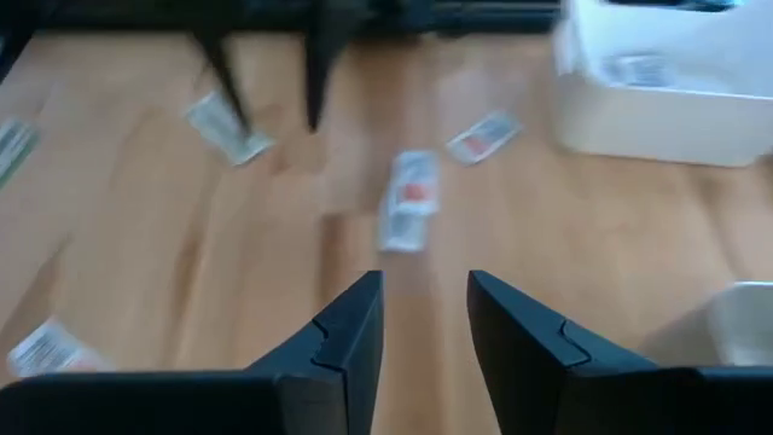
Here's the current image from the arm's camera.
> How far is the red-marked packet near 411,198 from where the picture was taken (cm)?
31.6
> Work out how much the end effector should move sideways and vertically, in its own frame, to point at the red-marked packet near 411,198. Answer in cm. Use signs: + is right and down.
[0.2, 4.2]
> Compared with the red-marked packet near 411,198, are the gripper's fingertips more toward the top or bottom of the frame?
bottom
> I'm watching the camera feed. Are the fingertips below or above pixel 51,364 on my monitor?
above
